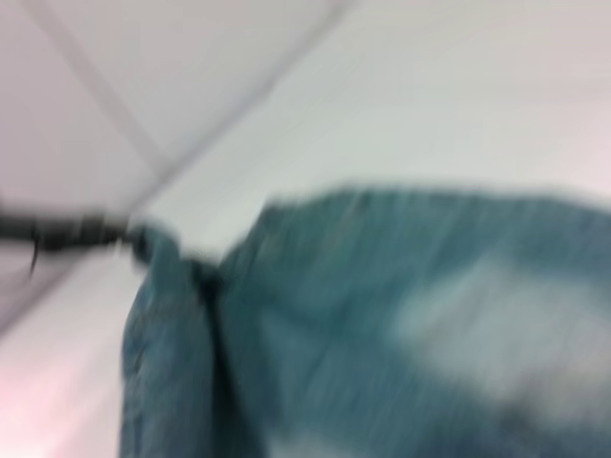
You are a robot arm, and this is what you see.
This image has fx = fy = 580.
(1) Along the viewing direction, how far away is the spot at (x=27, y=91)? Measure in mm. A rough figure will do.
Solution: about 777 mm
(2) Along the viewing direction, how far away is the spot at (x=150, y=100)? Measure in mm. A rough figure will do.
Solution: about 863 mm
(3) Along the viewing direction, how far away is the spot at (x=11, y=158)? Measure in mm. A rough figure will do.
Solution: about 781 mm
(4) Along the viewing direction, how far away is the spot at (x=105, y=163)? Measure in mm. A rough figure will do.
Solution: about 848 mm
